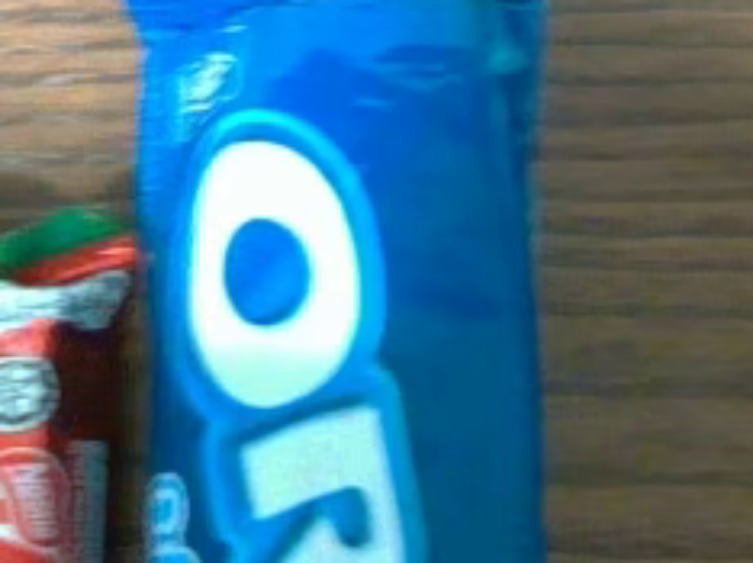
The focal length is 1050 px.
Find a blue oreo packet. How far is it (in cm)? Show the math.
Position in the image: (339, 72)
Endpoints: (156, 415), (539, 415)
Size in pixels = 539 - 156 = 383 px
Physical size: about 4.1 cm
Distance from the camera = focal length * physical size / size in pixels = 1050 * 4.1 / 383 = 11.2 cm
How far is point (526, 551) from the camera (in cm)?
10.5
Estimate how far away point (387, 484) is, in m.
0.103
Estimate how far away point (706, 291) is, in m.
0.151
